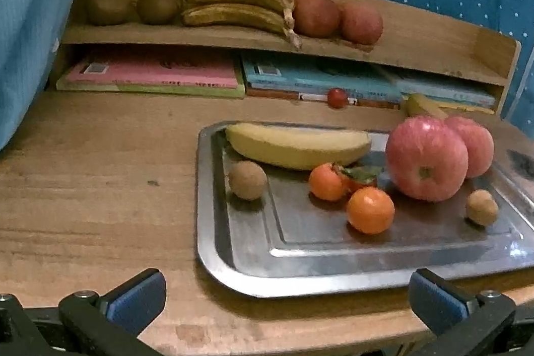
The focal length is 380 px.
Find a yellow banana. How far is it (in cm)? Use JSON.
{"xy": [298, 144], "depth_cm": 29.7}
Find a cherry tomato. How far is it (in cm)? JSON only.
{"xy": [337, 97], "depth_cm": 45.2}
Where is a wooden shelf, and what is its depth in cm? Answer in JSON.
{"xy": [435, 36], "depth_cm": 58.7}
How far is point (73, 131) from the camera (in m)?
0.309
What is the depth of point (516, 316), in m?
0.084
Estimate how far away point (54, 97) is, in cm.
36.8
